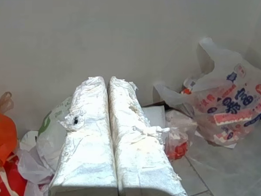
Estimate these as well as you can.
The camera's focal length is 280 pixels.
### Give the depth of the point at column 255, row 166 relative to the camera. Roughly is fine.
Roughly 101cm.

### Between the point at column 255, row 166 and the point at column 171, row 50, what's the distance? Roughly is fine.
Straight line: 47cm.

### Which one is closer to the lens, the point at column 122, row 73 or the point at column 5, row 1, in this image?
The point at column 5, row 1 is closest.

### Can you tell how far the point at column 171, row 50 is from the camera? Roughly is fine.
About 101cm from the camera.

